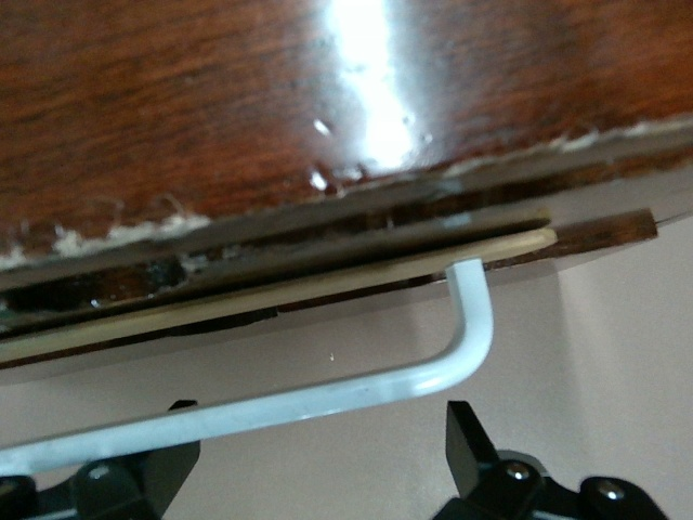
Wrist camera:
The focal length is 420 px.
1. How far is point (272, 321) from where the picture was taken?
0.253 meters
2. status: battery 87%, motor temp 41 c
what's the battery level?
it's at 87%
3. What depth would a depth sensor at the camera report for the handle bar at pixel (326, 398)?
0.104 meters
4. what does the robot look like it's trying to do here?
it looks like it's lining up to grab the white handle.
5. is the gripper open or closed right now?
open
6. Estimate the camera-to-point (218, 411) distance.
0.105 meters
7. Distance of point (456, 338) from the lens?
0.109 meters
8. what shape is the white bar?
it's a long straight bar that curves round into a bend at one end.
